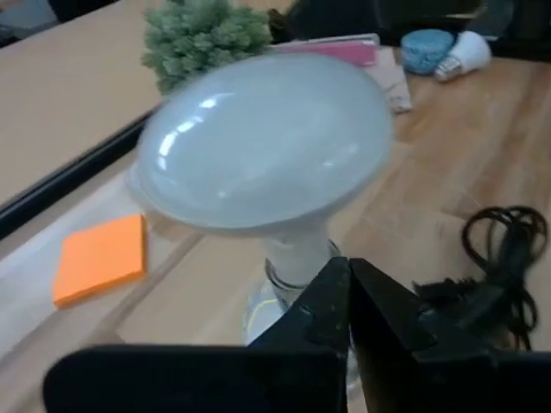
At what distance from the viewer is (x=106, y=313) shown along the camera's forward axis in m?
0.299

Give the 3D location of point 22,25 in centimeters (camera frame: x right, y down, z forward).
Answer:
(-172.0, -123.3, 265.9)

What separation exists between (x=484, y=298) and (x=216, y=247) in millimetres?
210

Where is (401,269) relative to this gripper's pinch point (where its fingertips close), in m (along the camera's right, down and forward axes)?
(0.075, 0.026, 0.161)

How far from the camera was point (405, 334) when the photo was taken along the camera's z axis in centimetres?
6.0

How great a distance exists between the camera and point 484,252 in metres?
0.263

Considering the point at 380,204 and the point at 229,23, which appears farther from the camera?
the point at 229,23

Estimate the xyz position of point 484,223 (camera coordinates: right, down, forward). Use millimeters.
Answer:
(167, 13, 283)

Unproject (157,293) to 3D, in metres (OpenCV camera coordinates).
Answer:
(-0.093, 0.069, 0.303)

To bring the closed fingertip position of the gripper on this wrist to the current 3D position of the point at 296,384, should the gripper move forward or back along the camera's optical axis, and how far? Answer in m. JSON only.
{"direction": "back", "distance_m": 0.074}

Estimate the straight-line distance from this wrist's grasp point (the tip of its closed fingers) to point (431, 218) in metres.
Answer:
0.219

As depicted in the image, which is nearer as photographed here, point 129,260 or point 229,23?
point 129,260

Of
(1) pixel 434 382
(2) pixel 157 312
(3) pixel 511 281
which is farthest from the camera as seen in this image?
(2) pixel 157 312

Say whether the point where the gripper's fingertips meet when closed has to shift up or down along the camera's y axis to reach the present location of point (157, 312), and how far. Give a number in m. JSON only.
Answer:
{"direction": "down", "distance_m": 0.061}

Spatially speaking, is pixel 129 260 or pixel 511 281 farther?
pixel 129 260

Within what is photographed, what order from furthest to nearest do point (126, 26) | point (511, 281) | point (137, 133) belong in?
point (126, 26) → point (137, 133) → point (511, 281)

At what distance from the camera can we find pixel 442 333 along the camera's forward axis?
0.060m

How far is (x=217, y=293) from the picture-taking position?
290mm

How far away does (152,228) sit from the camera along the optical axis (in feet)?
1.181

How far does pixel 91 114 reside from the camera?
59.2 cm

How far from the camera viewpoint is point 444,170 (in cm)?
33.4

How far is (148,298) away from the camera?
0.988 ft

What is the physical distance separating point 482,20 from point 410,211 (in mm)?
362

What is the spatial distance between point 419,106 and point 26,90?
0.716 metres

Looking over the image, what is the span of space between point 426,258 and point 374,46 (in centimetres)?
31.9

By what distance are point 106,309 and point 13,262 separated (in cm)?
13.4

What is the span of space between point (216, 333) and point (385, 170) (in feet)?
0.692
